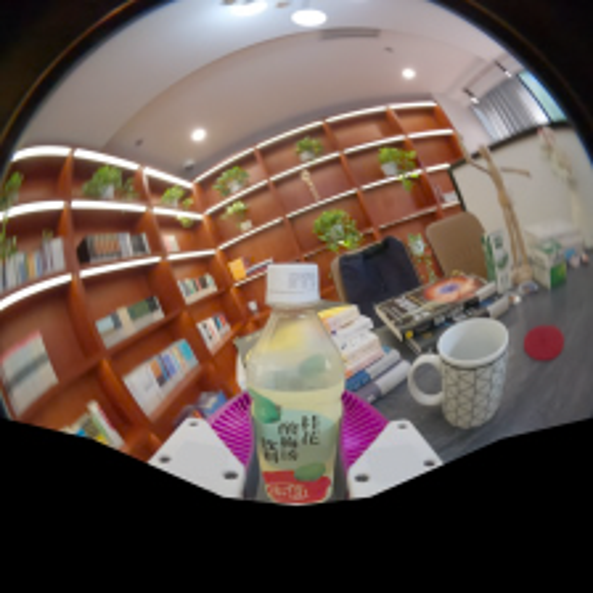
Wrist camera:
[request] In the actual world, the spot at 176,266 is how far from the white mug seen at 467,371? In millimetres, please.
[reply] approx. 2164 mm
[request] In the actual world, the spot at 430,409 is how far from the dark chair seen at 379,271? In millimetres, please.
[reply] approx. 763 mm
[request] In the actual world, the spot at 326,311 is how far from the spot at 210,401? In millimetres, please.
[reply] approx. 1635 mm
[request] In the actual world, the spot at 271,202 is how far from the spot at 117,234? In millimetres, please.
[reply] approx. 1546 mm
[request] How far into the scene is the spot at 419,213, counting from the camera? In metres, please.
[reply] approx. 2.021 m
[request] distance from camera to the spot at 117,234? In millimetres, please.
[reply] approx. 1167 mm
